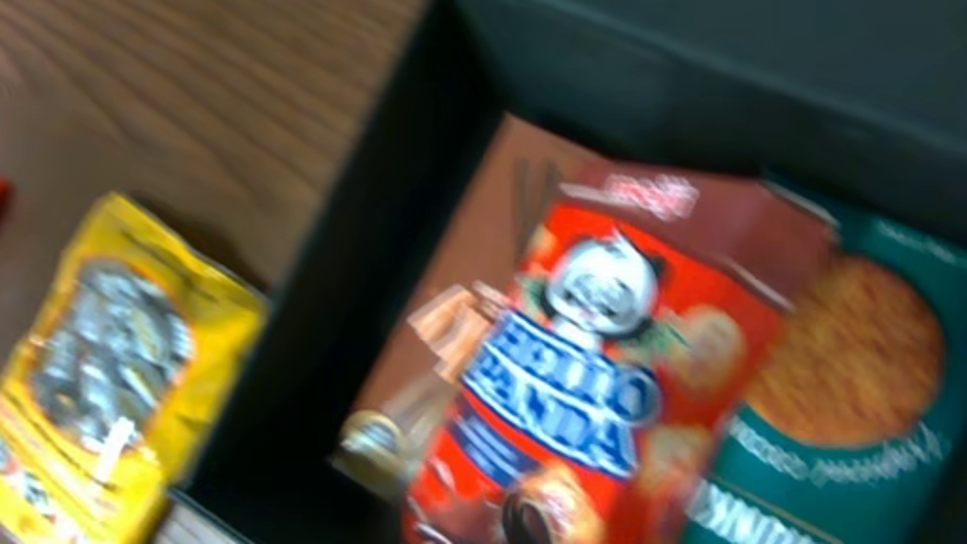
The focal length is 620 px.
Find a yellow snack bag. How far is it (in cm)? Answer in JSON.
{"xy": [102, 408], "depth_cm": 26.3}
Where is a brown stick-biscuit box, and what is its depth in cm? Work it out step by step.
Location: (531, 159)
Opposite edges: (355, 478), (550, 135)
Apparent size = √((550 − 355)² + (478 − 135)²) = 395 px
Real size ≈ 14.6 cm
Depth = focal length × real size ÷ apparent size = 620 × 14.6 ÷ 395 = 22.9 cm
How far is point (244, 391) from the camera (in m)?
0.192
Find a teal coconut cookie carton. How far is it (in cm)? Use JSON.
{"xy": [865, 395], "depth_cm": 17.7}
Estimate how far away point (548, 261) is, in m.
0.165
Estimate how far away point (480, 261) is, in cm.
22.4
